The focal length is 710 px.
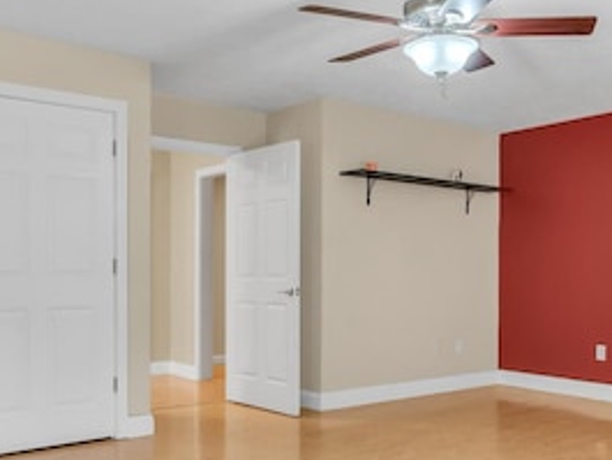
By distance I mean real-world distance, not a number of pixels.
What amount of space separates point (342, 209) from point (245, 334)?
129 centimetres

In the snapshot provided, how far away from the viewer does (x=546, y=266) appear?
6391 millimetres

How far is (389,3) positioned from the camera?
3615 millimetres

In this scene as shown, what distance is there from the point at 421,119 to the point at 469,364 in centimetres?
232

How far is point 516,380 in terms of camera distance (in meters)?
6.57

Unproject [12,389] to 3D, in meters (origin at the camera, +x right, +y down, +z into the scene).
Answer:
(-1.72, 0.95, 4.29)

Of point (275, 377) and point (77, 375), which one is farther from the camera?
point (275, 377)

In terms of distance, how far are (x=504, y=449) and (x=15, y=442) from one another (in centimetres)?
295

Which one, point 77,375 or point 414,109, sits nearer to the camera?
point 77,375

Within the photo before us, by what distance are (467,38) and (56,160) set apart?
265 centimetres

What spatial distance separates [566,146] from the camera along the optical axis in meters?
6.27

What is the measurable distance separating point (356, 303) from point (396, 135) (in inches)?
58.9

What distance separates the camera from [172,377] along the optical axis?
7333 mm

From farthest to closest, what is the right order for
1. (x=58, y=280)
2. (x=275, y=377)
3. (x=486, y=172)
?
1. (x=486, y=172)
2. (x=275, y=377)
3. (x=58, y=280)

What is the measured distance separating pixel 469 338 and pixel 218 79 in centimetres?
331

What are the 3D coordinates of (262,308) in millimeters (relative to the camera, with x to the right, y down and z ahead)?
(-331, 634, 5659)

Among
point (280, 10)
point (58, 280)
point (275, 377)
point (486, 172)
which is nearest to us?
point (280, 10)

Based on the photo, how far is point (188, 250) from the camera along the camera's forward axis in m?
7.51

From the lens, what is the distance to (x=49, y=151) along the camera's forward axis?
4461 mm

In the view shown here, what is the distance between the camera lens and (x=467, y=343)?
6518 millimetres

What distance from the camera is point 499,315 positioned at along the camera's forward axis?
22.2 ft

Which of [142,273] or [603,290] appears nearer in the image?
[142,273]

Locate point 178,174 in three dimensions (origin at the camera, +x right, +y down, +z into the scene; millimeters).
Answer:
(-1309, -570, 7635)
